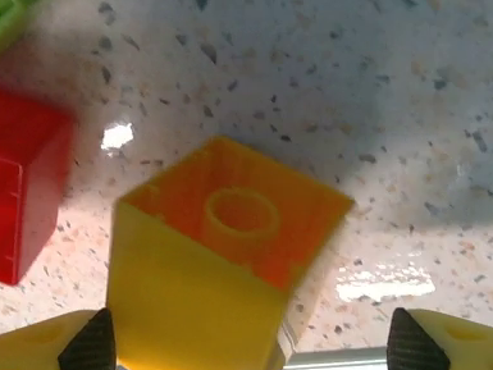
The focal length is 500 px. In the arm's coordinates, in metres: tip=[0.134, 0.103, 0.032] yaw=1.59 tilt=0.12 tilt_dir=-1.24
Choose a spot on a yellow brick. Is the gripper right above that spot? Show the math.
Yellow brick: pixel (204, 323)
Going straight down, the gripper lands at: (251, 334)
Error right in the picture ≈ -0.007 m
Error up in the picture ≈ 0.008 m
Picture right, in the arm's axes = (cos(yaw), sin(yaw)) = (cos(1.59), sin(1.59)) = (-0.019, 1.000)
Picture up, in the arm's axes = (-sin(yaw), cos(yaw)) = (-1.000, -0.019)
Move = error right · picture right + error up · picture up = -0.007 · (-0.019, 1.000) + 0.008 · (-1.000, -0.019) = (-0.008, -0.007) m
Goal = tip + move = (0.134, 0.103) + (-0.008, -0.007) = (0.126, 0.096) m
Distance to move = √((-0.008)² + (-0.007)²) = 0.011 m
Lined up (within 0.02 m)? 0.011 < 0.02, so yes
